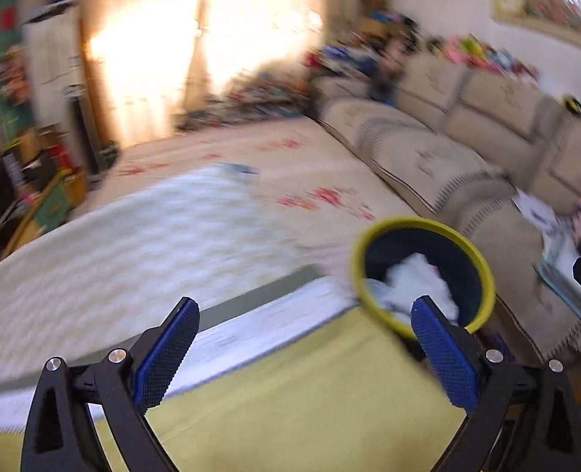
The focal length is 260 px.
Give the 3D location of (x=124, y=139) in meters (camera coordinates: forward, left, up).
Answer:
(2.188, 1.733, 0.977)

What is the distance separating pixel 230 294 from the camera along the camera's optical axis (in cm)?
26.9

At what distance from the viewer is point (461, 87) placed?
1.230 metres

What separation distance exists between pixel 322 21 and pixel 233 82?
1.141 metres

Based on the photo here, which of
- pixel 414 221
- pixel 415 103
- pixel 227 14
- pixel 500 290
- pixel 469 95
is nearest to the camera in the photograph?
pixel 414 221

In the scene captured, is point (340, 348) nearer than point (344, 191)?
Yes

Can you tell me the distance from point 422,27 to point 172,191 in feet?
8.208

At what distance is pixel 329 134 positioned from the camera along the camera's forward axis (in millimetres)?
1962

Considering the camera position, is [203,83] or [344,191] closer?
[344,191]

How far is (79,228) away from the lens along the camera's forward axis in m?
0.311

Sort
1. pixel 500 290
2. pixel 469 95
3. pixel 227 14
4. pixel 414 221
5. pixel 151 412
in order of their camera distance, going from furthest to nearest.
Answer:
1. pixel 227 14
2. pixel 469 95
3. pixel 500 290
4. pixel 414 221
5. pixel 151 412

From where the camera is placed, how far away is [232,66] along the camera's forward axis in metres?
2.157

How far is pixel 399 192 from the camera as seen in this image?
4.124ft

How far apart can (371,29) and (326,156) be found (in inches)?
59.27

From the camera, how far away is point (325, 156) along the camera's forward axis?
1659mm

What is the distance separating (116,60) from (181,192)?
2.548 m

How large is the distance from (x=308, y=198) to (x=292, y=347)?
1120 mm

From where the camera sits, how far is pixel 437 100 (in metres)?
1.423

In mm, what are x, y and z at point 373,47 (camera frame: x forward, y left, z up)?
(1978, -792, 1845)

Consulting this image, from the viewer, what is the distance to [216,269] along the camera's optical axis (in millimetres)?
292

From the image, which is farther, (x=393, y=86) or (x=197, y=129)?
(x=197, y=129)

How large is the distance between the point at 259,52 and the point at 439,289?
8.707 feet

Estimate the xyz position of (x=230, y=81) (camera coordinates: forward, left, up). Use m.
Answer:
(2.255, 0.614, 1.545)
